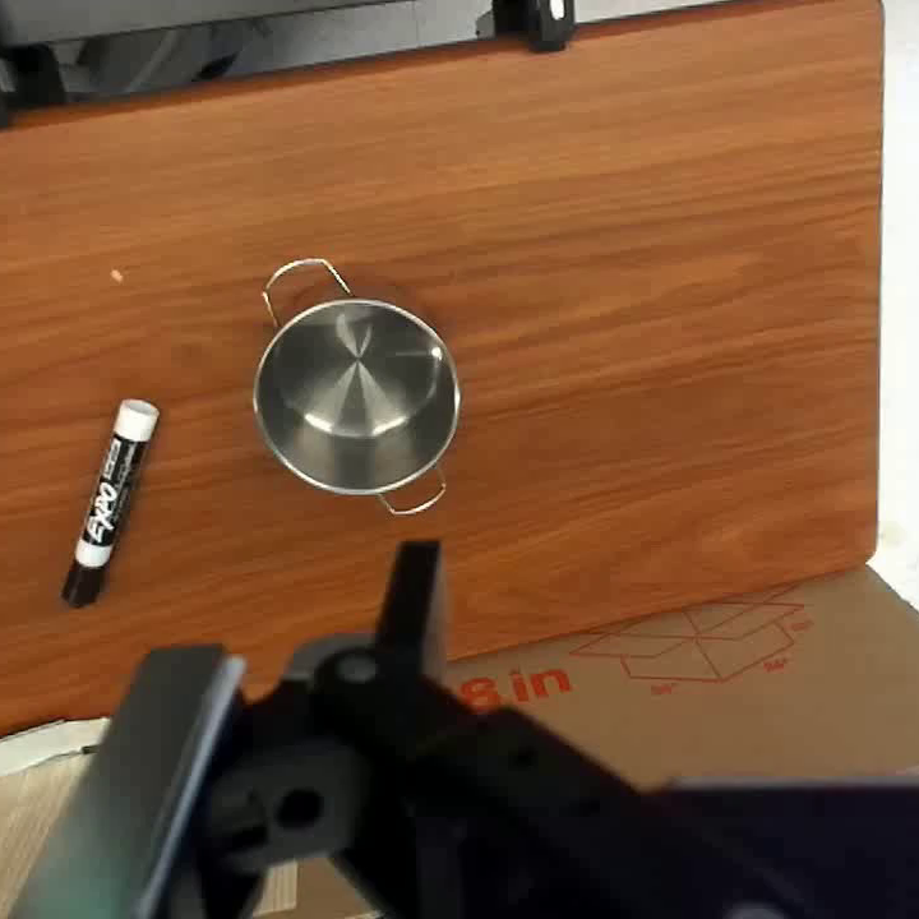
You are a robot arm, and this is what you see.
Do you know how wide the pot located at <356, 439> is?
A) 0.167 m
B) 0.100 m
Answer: B
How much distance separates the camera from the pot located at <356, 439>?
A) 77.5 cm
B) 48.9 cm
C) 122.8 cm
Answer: B
